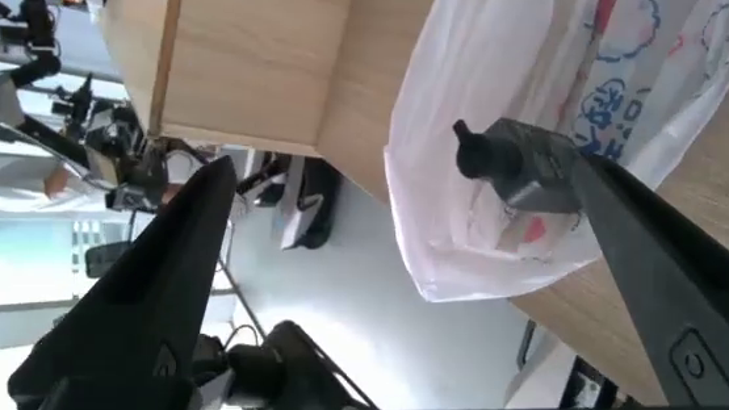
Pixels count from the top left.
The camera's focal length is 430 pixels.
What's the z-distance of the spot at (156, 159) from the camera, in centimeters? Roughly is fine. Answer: 148 cm
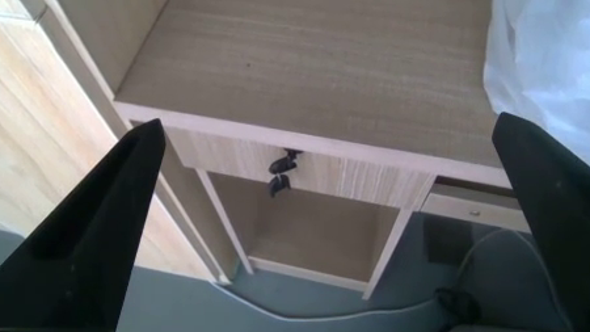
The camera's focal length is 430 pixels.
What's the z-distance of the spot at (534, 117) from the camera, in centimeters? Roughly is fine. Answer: 34 cm
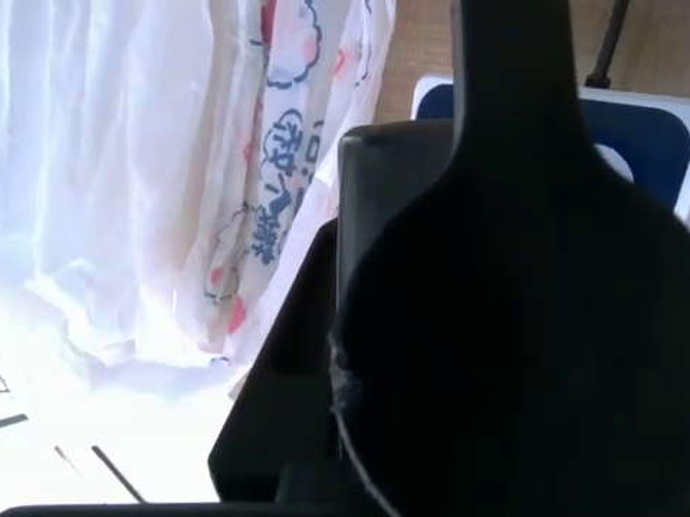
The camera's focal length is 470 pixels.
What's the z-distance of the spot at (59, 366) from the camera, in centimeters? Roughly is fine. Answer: 29 cm
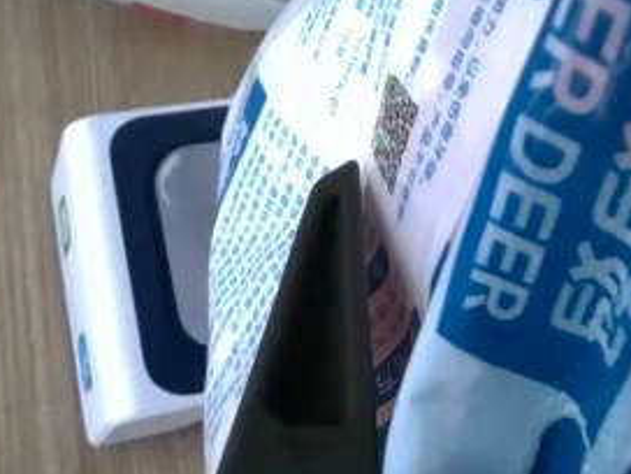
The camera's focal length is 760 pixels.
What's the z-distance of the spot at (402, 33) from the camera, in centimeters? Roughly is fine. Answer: 10 cm
